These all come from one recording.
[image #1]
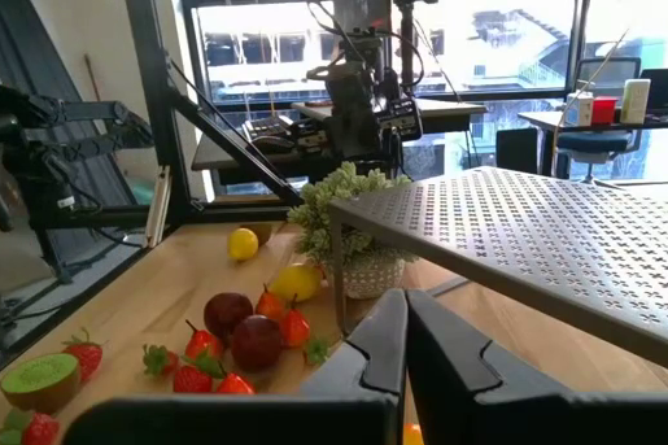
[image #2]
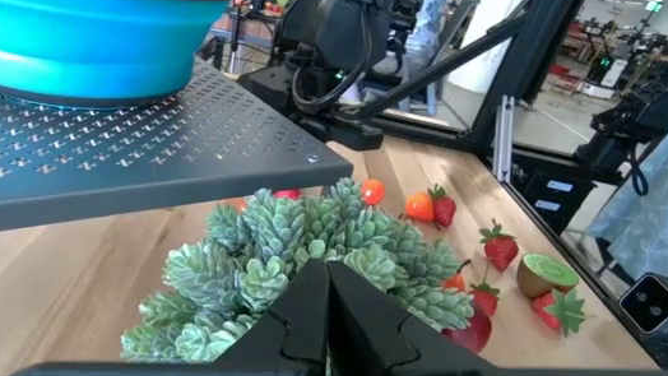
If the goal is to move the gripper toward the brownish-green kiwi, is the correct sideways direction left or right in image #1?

left

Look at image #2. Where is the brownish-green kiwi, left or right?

right

